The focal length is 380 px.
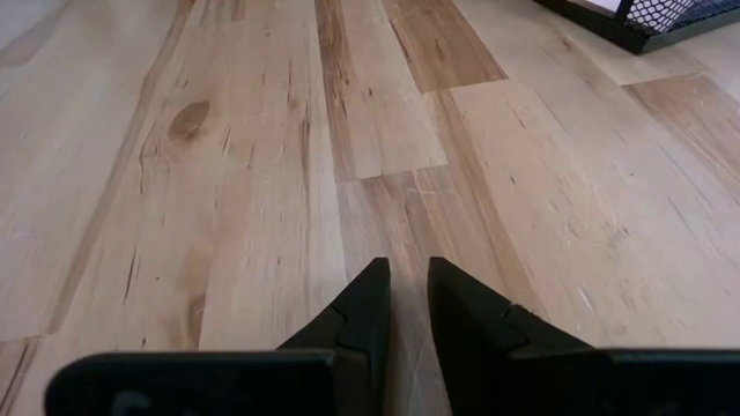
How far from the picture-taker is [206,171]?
0.504 feet

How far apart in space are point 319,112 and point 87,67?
15.8 centimetres

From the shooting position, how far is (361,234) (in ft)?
0.420

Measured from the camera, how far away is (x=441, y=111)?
16.7 centimetres

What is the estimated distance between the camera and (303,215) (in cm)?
13.5

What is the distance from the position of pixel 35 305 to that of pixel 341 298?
0.365 feet

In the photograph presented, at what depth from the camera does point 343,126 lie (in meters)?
0.166

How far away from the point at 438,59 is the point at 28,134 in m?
0.207

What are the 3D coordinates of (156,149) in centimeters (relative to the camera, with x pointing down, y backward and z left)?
(-2.6, -16.6, 9.8)

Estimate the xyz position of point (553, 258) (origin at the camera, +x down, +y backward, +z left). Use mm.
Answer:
(15, -116, -55)

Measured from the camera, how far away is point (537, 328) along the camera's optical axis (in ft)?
0.211

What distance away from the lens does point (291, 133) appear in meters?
0.166

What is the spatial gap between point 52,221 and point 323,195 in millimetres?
105

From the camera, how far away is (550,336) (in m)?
0.062

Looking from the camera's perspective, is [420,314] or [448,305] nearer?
[448,305]

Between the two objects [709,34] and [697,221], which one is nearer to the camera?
[697,221]

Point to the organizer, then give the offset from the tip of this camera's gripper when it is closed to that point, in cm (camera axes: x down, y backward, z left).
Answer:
(648,17), offset (-11.1, -7.2, -12.2)

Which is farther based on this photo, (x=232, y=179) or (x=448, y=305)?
(x=232, y=179)
